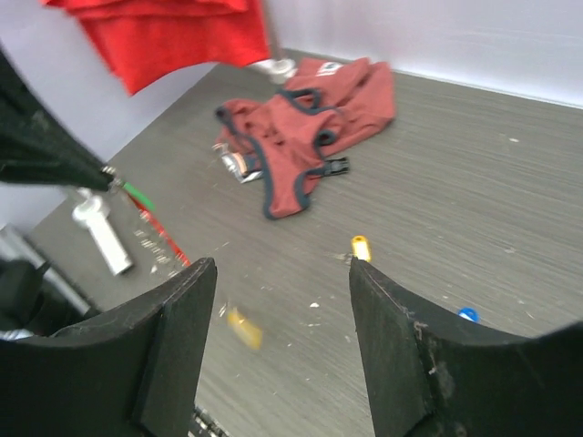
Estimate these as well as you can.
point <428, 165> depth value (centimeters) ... 58.2
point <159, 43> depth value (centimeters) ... 62.3
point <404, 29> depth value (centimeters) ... 68.6
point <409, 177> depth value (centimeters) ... 57.7
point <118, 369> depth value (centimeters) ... 6.5
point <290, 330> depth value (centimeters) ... 48.2
